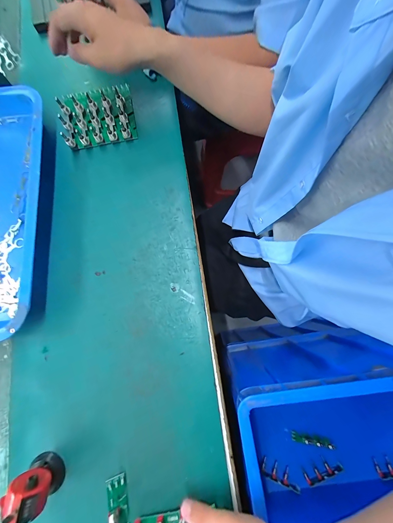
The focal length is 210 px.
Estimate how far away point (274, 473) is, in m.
0.589
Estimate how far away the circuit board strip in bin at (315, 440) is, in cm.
60.4
